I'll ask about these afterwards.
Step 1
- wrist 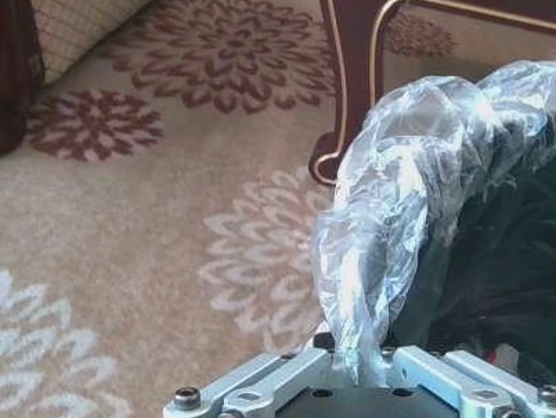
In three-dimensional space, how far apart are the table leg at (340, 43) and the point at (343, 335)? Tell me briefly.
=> Best guess: 0.626 m.
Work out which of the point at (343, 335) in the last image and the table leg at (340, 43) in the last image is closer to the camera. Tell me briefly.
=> I'd say the point at (343, 335) in the last image.
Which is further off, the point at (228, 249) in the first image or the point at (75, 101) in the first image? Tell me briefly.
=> The point at (75, 101) in the first image, I'd say.
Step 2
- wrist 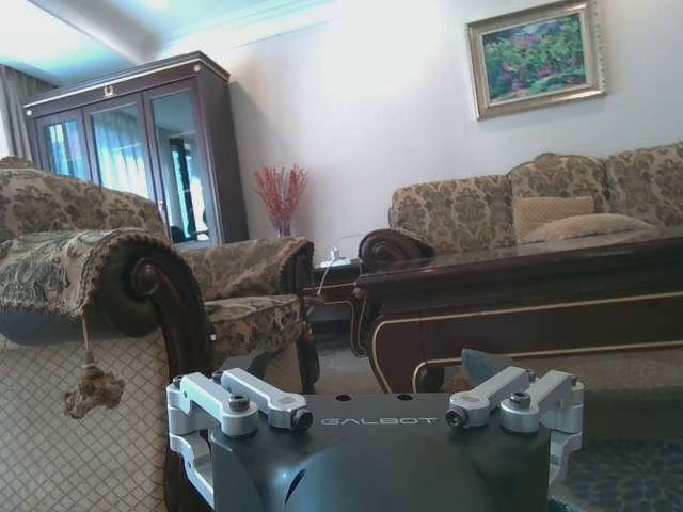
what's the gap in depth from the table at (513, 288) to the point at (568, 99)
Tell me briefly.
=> Estimated 1.884 m.
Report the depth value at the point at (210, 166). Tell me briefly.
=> 2.869 m, roughly.
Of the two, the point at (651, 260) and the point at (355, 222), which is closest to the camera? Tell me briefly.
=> The point at (651, 260) is closer.
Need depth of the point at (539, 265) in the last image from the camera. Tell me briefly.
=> It's 0.800 m away.
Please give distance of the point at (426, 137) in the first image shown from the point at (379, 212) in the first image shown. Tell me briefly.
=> Somewhere around 0.038 m.
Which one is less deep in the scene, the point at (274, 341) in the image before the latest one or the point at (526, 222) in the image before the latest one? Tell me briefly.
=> I'd say the point at (526, 222) in the image before the latest one.
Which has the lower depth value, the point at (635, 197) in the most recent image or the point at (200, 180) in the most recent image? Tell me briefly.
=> The point at (635, 197) in the most recent image is nearer the lens.
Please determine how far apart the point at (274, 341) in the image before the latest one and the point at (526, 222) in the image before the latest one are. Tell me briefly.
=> Roughly 0.446 m in a straight line.
